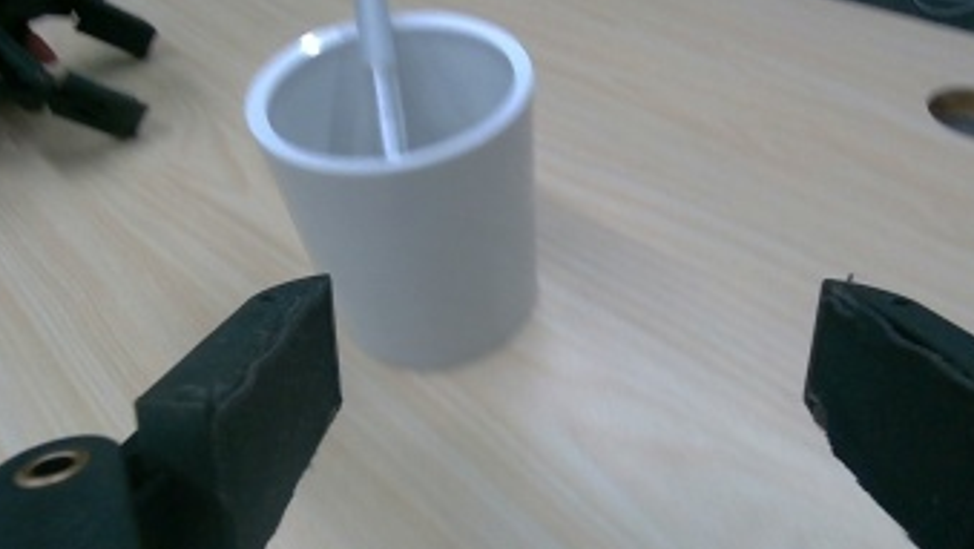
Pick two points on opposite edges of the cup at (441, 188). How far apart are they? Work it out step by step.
Physical size ≈ 7.7 cm
Edges: (281, 191), (534, 187)
Size in the image = √((534 - 281)² + (191 - 187)²) = 253 px
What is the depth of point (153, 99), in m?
0.372
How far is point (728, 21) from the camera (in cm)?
39.8
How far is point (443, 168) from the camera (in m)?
0.170
